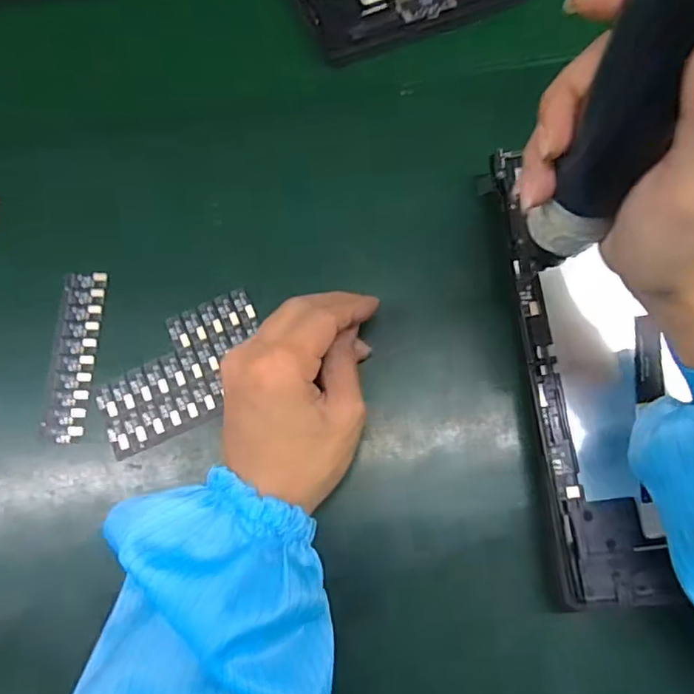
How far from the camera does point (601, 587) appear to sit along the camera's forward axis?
0.902 ft

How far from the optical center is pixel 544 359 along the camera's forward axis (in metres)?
0.306

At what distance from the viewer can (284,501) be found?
0.887ft

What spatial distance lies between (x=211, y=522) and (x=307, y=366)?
83 millimetres

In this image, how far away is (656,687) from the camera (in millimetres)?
285

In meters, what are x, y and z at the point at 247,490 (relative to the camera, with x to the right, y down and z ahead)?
(-0.045, 0.066, 0.273)

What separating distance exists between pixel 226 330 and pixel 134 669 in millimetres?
173

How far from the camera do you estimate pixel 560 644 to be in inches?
11.49

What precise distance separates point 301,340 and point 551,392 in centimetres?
13.4

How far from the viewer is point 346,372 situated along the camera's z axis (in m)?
0.296

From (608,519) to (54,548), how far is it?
11.11 inches

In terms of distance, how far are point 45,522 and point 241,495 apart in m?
0.124

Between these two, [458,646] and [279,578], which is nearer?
[279,578]

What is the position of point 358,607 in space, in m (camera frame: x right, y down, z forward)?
(0.006, 0.134, 0.307)

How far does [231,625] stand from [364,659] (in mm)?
92

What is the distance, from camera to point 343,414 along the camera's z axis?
0.931ft

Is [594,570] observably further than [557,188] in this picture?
Yes

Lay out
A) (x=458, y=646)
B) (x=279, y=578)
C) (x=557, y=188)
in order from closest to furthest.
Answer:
1. (x=557, y=188)
2. (x=279, y=578)
3. (x=458, y=646)

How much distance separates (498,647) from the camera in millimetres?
294

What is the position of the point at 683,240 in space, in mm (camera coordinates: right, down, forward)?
(109, -34, 186)

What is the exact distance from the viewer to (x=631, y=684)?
0.939 feet

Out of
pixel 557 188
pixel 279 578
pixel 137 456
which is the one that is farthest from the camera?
pixel 137 456
